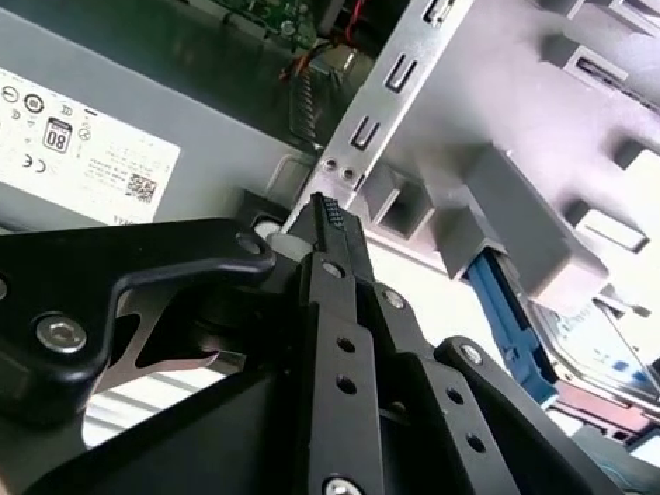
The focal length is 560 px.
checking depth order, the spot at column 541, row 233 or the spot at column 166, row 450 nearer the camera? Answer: Comparing how far the spot at column 541, row 233 and the spot at column 166, row 450 are from the camera, the nearer is the spot at column 166, row 450.
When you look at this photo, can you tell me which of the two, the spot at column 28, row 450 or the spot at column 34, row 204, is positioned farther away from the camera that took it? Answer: Seen from the camera, of the spot at column 28, row 450 and the spot at column 34, row 204 the further one is the spot at column 34, row 204.
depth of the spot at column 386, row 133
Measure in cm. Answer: From the viewpoint of this photo, the spot at column 386, row 133 is 18.5 cm away.
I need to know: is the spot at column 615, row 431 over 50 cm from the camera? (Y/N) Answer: N
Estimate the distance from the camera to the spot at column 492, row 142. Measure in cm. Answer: Along the camera's viewing axis, the spot at column 492, row 142 is 36.4 cm out.
